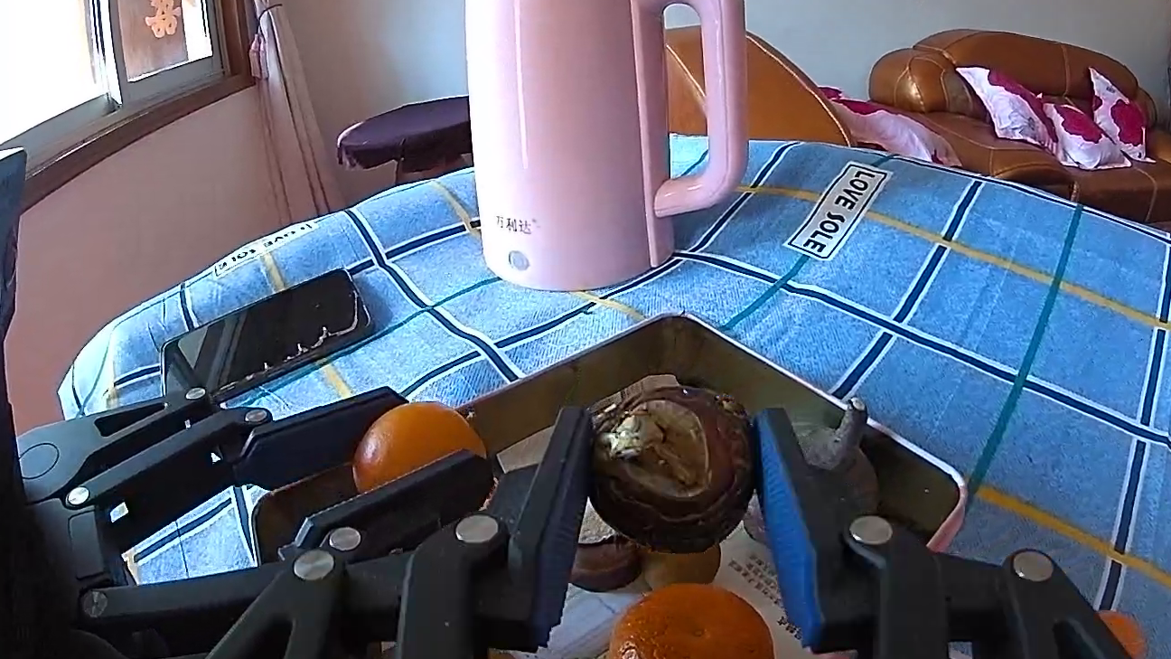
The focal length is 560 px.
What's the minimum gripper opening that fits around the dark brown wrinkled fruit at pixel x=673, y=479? 3.3 cm
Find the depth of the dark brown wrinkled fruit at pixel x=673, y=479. 10.2 cm
